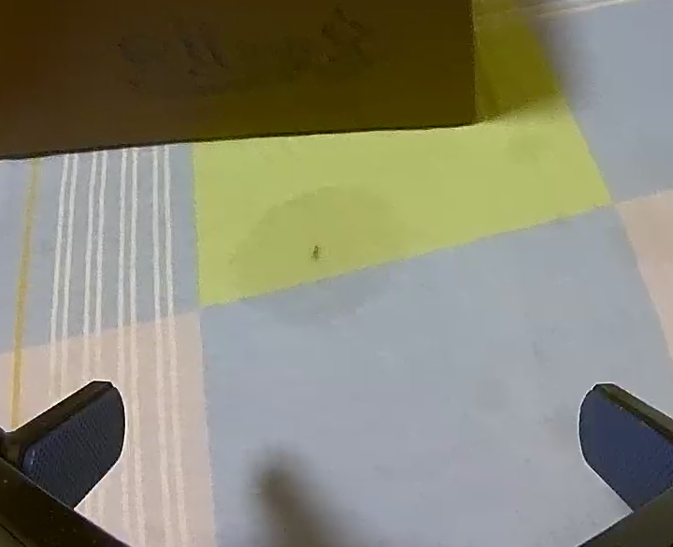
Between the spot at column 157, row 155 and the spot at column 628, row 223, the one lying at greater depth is the spot at column 157, row 155.
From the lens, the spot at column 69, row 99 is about 25 centimetres away.
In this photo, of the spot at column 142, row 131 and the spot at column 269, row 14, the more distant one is the spot at column 142, row 131.
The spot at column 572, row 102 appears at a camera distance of 25 centimetres.
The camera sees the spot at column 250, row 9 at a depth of 21 centimetres.
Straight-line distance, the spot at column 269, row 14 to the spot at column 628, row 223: 14 centimetres.
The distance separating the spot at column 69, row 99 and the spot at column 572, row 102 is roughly 19 centimetres.
